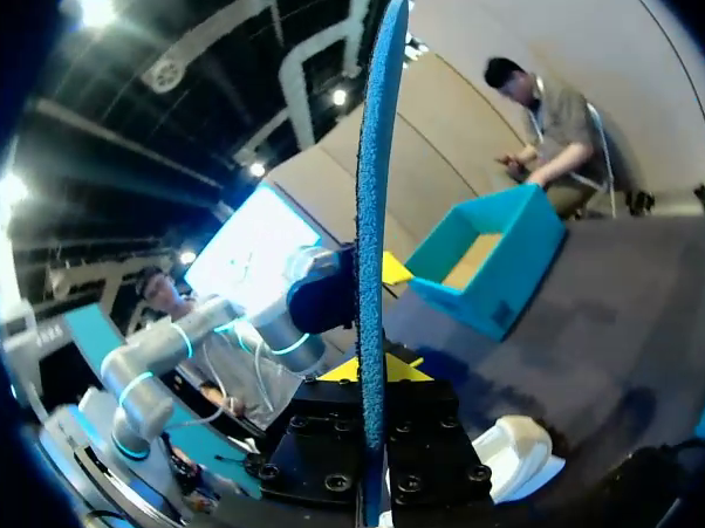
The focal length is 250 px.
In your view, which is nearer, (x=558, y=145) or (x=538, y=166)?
(x=558, y=145)

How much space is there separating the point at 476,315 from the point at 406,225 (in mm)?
2040

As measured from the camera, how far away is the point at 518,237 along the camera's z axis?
1.231ft

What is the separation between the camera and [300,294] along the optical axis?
283 mm

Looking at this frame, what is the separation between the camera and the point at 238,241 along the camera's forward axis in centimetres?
178.2

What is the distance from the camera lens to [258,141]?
16.159 ft

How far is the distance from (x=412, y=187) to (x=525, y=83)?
1.590m

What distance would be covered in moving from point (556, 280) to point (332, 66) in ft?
19.893

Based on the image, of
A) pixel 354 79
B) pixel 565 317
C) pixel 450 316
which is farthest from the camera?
pixel 354 79

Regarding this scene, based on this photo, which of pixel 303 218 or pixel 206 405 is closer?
pixel 303 218

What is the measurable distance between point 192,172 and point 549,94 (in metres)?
5.742

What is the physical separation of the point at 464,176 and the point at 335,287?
95.21 inches

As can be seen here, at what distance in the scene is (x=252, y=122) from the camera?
14.555 feet

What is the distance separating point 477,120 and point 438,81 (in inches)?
22.18

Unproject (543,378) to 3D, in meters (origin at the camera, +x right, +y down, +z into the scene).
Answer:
(0.276, 0.171, 0.251)

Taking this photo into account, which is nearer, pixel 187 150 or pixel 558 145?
pixel 558 145

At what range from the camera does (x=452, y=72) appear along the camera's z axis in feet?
5.868

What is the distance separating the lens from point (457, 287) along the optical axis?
25.57 inches

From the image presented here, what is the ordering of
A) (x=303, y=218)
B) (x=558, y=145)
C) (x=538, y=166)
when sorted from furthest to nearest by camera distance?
(x=303, y=218), (x=538, y=166), (x=558, y=145)

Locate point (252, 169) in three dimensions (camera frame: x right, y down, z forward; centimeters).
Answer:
(-242.8, -223.8, 525.0)

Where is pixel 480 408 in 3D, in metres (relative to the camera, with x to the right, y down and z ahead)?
(0.202, 0.236, 0.311)

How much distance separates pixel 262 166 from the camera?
5.261 meters

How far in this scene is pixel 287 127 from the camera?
16.960ft
